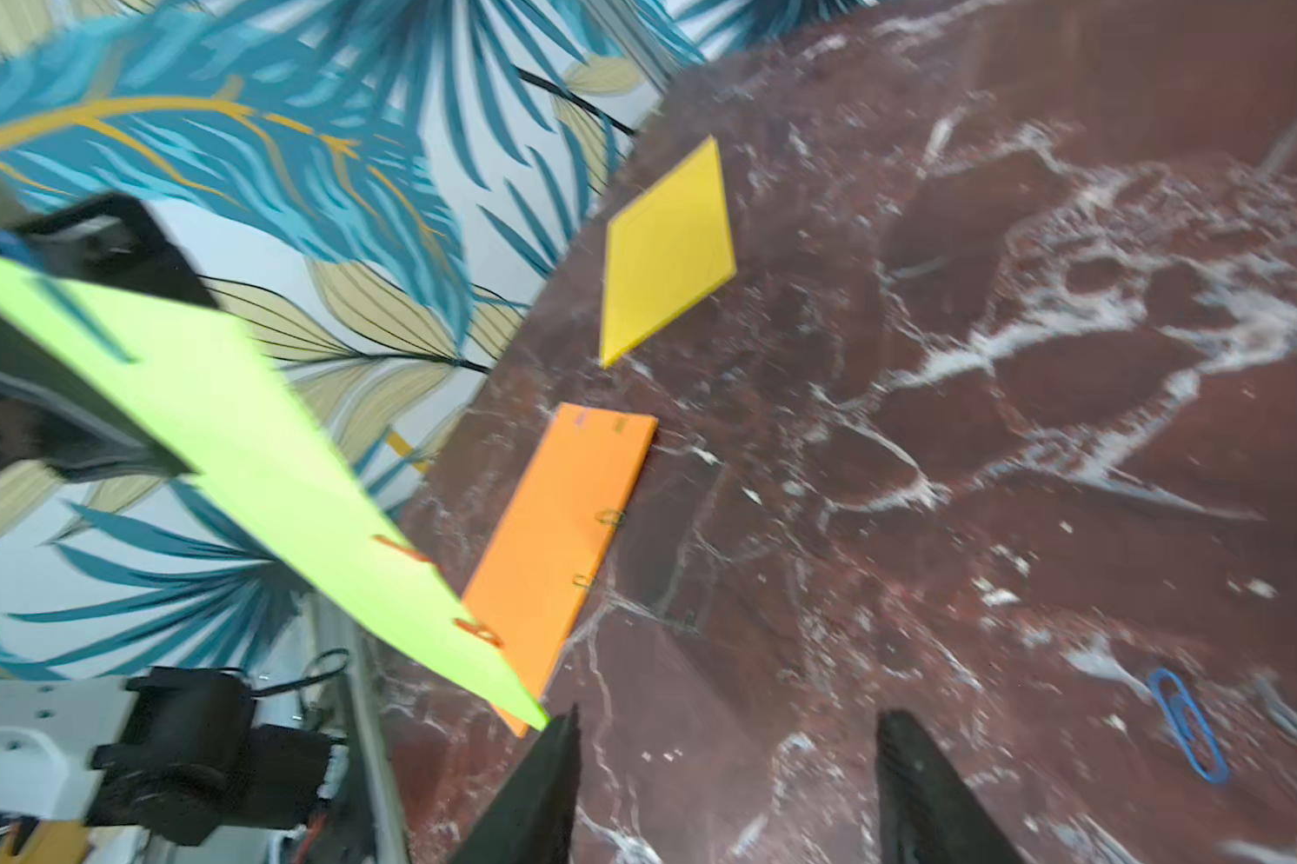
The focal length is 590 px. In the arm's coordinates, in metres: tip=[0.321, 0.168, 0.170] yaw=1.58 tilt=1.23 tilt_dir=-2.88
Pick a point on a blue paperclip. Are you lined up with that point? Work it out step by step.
Blue paperclip: pixel (1187, 721)
Going straight down, the gripper lands at: (1005, 838)
Error right in the picture ≈ 0.063 m
Error up in the picture ≈ 0.024 m
Picture right, in the arm's axes = (cos(yaw), sin(yaw)) = (cos(1.58), sin(1.58)) = (-0.009, 1.000)
Picture up, in the arm's axes = (-sin(yaw), cos(yaw)) = (-1.000, -0.009)
Move = error right × picture right + error up × picture up = 0.063 × (-0.009, 1.000) + 0.024 × (-1.000, -0.009) = (-0.025, 0.063) m
Goal = tip + move = (0.321, 0.168) + (-0.025, 0.063) = (0.296, 0.231) m
Distance to move = √((-0.025)² + 0.063²) = 0.068 m
Lined up (within 0.02 m)? 0.068 ≥ 0.02, so no
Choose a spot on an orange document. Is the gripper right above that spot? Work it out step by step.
Orange document: pixel (527, 591)
Going straight down, the gripper lands at: (1005, 838)
Error right in the picture ≈ -0.299 m
Error up in the picture ≈ 0.155 m
Picture right, in the arm's axes = (cos(yaw), sin(yaw)) = (cos(1.58), sin(1.58)) = (-0.009, 1.000)
Picture up, in the arm's axes = (-sin(yaw), cos(yaw)) = (-1.000, -0.009)
Move = error right × picture right + error up × picture up = -0.299 × (-0.009, 1.000) + 0.155 × (-1.000, -0.009) = (-0.152, -0.300) m
Goal = tip + move = (0.321, 0.168) + (-0.152, -0.300) = (0.169, -0.132) m
Distance to move = √((-0.152)² + (-0.300)²) = 0.336 m
Lined up (within 0.02 m)? 0.336 ≥ 0.02, so no
